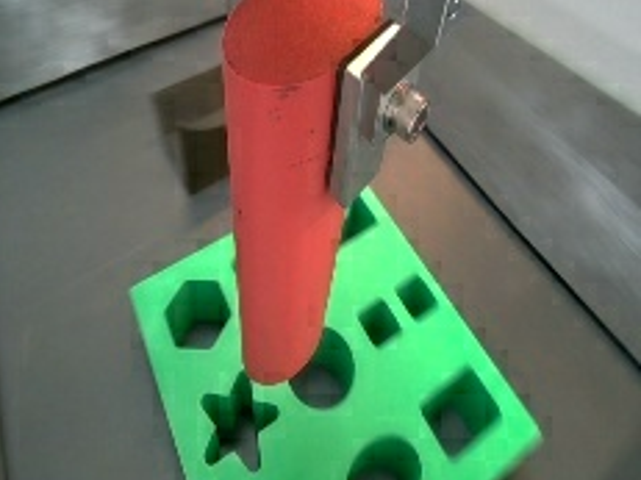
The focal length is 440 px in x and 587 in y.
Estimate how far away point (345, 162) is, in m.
0.133
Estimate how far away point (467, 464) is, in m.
0.293
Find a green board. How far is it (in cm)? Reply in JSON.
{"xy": [400, 420], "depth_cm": 30.7}
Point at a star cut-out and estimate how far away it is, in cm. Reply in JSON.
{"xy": [237, 420], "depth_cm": 34.7}
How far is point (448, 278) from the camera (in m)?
0.428
